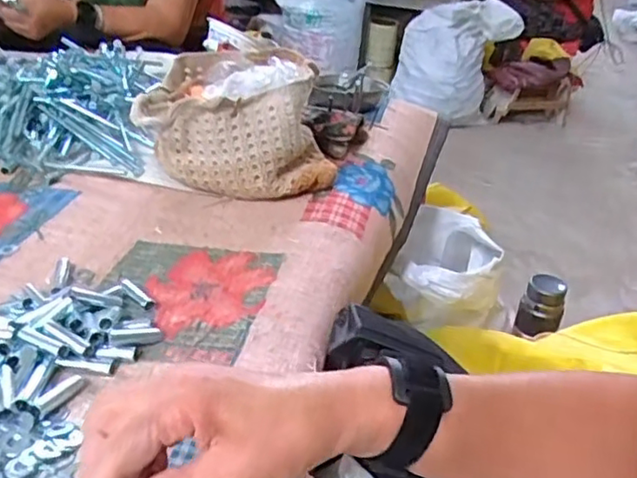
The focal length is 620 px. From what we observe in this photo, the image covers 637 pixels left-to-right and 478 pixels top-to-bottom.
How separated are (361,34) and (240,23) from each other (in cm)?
48.1

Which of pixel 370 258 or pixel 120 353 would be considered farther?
pixel 370 258

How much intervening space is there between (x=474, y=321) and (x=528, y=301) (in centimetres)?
21.2

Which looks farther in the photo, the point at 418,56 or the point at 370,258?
the point at 418,56

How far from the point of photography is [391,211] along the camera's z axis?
0.77 m

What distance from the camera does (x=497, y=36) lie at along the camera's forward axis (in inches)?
94.11

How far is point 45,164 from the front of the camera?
0.76 metres

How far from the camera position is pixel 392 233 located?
2.499 feet

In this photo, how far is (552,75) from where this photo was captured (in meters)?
2.54

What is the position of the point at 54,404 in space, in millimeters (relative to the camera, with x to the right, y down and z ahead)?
(-181, 114, 433)

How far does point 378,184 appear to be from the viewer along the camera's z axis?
766 millimetres

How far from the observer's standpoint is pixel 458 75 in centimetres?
241.6

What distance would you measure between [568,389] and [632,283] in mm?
1403

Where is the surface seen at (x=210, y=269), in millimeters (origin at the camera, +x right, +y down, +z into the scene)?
(-101, 29, 585)

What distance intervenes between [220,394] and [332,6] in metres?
2.19

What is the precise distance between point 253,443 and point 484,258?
75.5 cm

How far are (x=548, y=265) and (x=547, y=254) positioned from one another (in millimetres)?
30

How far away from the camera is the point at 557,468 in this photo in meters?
0.34

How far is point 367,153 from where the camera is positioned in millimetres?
838

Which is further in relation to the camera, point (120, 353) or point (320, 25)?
point (320, 25)

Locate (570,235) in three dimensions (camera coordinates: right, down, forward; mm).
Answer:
(710, -9, 1730)

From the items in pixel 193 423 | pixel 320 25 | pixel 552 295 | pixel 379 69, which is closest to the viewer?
pixel 193 423

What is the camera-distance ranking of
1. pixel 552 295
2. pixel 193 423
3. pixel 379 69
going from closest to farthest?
pixel 193 423, pixel 552 295, pixel 379 69
